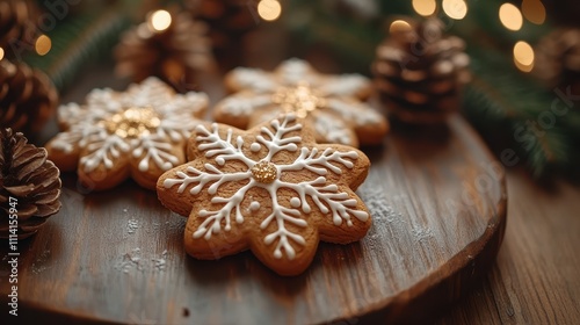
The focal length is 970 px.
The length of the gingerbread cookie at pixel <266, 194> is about 8.2 cm.
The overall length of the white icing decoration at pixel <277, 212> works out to 8.1 cm.
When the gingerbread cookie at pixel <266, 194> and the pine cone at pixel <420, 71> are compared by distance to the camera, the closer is the gingerbread cookie.
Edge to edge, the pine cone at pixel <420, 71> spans 4.7 cm.
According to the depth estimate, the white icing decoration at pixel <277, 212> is 37.4 cm from the camera.
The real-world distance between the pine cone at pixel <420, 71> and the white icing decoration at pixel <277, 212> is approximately 11.6 cm.
